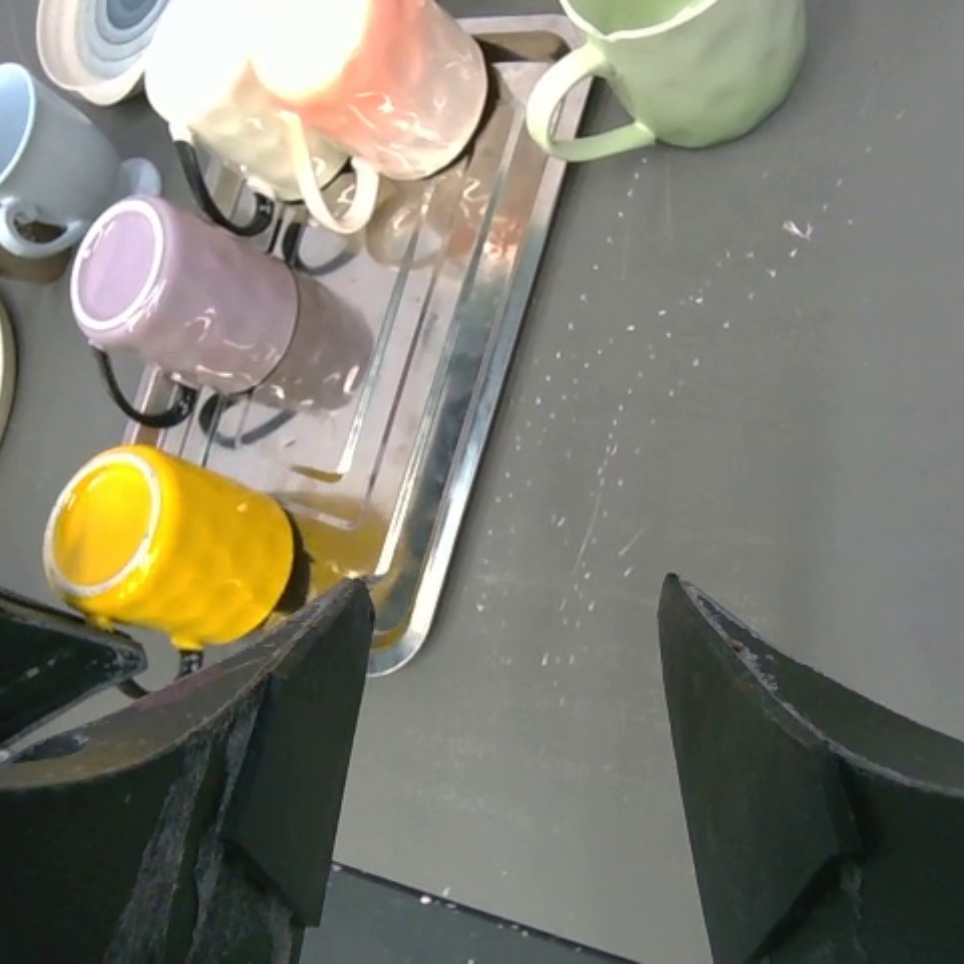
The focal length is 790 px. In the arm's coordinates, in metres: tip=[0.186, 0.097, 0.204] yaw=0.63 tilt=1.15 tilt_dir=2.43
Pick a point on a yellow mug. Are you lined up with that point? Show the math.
Yellow mug: pixel (157, 543)
Spot straight below the gripper: (735, 635)
Offset right in the image ≈ -0.232 m
Offset up in the image ≈ 0.040 m
Image right, in the arm's axes = (cos(yaw), sin(yaw)) = (cos(0.63), sin(0.63)) = (0.808, 0.589)
Image up, in the arm's axes = (-sin(yaw), cos(yaw)) = (-0.589, 0.808)
Move = offset right × image right + offset up × image up = -0.232 × (0.808, 0.589) + 0.040 × (-0.589, 0.808) = (-0.211, -0.104) m
New position = tip + move = (0.186, 0.097) + (-0.211, -0.104) = (-0.025, -0.007) m
Distance to move = √((-0.211)² + (-0.104)²) = 0.235 m
Lined up (within 0.02 m)? 0.235 ≥ 0.02, so no
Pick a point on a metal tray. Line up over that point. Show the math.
Metal tray: pixel (376, 472)
Spot straight below the gripper: (735, 635)
Offset right in the image ≈ -0.182 m
Offset up in the image ≈ 0.087 m
Image right, in the arm's axes = (cos(yaw), sin(yaw)) = (cos(0.63), sin(0.63)) = (0.808, 0.589)
Image up, in the arm's axes = (-sin(yaw), cos(yaw)) = (-0.589, 0.808)
Move = offset right × image right + offset up × image up = -0.182 × (0.808, 0.589) + 0.087 × (-0.589, 0.808) = (-0.198, -0.037) m
New position = tip + move = (0.186, 0.097) + (-0.198, -0.037) = (-0.012, 0.060) m
Distance to move = √((-0.198)² + (-0.037)²) = 0.201 m
Lined up before the move (within 0.02 m)? 0.201 ≥ 0.02, so no
